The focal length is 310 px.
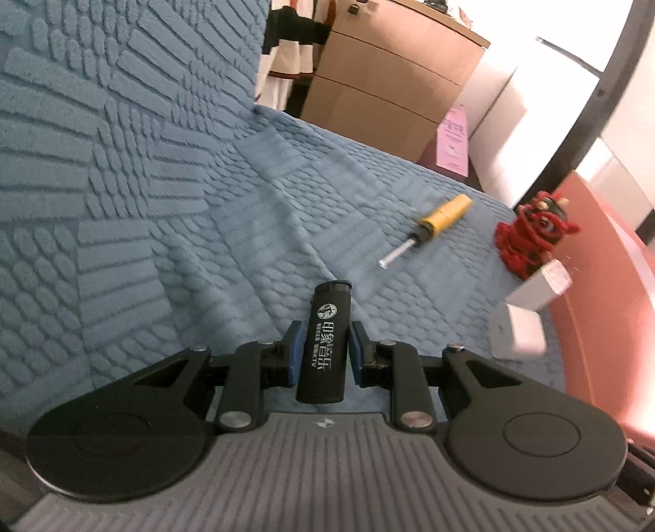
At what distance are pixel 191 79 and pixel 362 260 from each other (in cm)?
18.7

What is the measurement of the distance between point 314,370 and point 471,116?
1.43 metres

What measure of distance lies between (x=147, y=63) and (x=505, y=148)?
48.42 inches

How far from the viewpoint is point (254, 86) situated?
287mm

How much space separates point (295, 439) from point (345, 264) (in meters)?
0.18

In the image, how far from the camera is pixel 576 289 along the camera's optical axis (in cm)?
24.5

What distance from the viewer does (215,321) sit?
167mm

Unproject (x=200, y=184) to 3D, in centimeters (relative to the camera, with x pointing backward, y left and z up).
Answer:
(-22.1, 9.9, 5.6)

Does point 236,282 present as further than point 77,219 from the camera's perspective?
Yes

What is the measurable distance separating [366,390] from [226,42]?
27.8cm

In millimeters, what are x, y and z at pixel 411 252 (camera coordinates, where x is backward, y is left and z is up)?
(-257, -73, 4)

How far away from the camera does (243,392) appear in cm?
6.9

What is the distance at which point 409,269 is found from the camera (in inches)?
9.61

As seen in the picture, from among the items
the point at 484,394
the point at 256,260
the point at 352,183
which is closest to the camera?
the point at 484,394

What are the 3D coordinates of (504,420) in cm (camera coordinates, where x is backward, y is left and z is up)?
(-5.3, -4.0, -3.7)

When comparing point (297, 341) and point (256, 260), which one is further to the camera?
point (256, 260)

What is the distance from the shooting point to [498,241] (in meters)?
0.30

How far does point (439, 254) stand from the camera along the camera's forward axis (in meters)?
0.27

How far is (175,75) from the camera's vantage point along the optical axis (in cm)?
15.1

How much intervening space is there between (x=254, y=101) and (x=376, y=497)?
0.35 meters

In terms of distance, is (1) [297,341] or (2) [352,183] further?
(2) [352,183]

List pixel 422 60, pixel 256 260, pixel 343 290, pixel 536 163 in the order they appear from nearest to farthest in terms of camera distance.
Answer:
pixel 343 290 → pixel 256 260 → pixel 422 60 → pixel 536 163

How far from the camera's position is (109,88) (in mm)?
101
